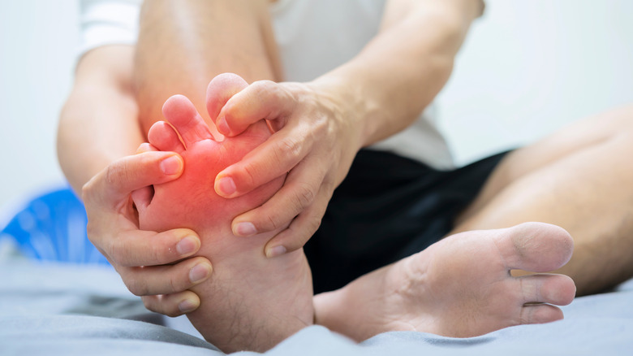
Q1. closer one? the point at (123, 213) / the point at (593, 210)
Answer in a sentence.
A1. The point at (123, 213) is closer to the camera.

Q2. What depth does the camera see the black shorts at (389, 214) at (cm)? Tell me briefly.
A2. Approximately 76.5 centimetres.

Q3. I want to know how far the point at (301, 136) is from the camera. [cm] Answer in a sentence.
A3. Its depth is about 49.7 centimetres.

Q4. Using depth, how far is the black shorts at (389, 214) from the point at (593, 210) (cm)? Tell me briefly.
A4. Around 23.6 centimetres, point to point.

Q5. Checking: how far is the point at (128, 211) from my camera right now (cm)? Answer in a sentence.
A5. I'd say 52.0 centimetres.

